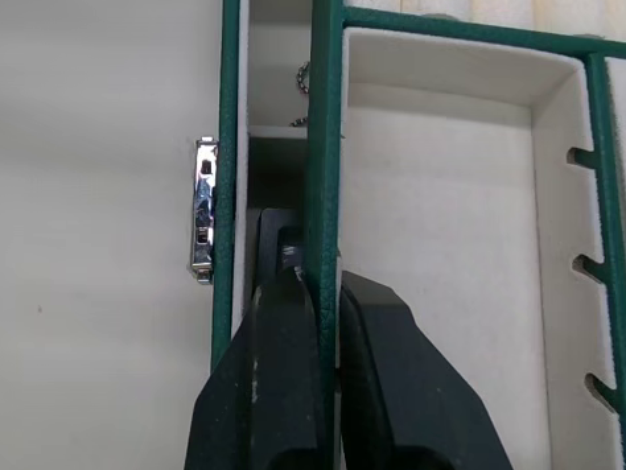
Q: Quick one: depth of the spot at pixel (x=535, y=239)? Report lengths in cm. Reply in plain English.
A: Roughly 12.4 centimeters from the viewpoint.
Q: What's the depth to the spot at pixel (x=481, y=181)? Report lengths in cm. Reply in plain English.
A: Close to 12.5 centimeters.
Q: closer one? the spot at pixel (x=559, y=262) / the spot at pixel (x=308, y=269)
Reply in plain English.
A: The spot at pixel (x=308, y=269) is closer.
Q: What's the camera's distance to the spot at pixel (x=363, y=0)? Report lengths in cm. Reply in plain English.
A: 10.8 centimeters, roughly.
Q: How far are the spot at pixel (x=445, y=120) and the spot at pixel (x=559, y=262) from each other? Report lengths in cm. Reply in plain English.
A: Straight line: 4.1 centimeters.
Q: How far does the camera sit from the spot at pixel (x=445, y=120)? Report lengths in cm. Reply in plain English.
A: Maybe 12.6 centimeters.
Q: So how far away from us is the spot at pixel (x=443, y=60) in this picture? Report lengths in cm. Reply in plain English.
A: I'd say 11.5 centimeters.
